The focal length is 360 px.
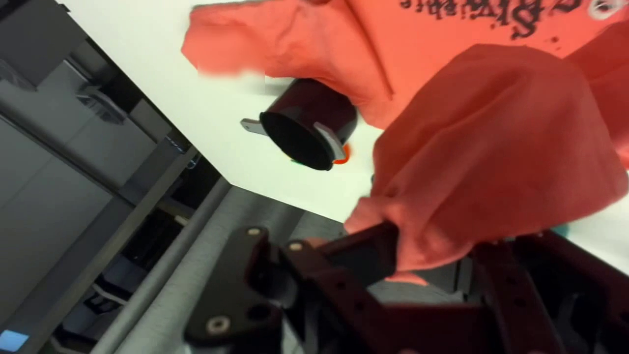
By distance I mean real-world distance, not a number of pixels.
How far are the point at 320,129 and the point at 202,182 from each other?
8.821 feet

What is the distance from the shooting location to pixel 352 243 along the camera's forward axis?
12.1 centimetres

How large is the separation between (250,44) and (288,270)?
1.461 ft

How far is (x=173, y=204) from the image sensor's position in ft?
9.490

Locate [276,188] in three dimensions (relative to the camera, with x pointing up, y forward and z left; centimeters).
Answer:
(-3.2, 101.2, 10.9)

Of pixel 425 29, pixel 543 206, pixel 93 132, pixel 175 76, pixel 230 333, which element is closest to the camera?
pixel 230 333

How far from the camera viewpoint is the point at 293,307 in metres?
0.100

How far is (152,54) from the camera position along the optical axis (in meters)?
0.686

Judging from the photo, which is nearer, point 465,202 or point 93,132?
point 465,202

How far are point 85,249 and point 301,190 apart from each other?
2445 millimetres

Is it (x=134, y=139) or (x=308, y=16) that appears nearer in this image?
(x=308, y=16)

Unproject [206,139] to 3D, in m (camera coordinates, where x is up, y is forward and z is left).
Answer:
(0.100, 0.955, 0.288)

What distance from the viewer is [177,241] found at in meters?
1.335

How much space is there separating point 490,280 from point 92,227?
3220 mm

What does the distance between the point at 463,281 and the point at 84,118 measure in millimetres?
2996

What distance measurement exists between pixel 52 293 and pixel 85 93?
1.386m

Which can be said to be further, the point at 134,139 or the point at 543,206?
the point at 134,139

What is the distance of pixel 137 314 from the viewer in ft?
3.977

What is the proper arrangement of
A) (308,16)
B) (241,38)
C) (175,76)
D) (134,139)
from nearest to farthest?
(308,16), (241,38), (175,76), (134,139)

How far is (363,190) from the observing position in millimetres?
720

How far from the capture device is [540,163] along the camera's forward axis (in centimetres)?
12.0

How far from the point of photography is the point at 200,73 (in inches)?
25.30

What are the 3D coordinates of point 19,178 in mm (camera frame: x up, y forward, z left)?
(-11, 2296, 1880)
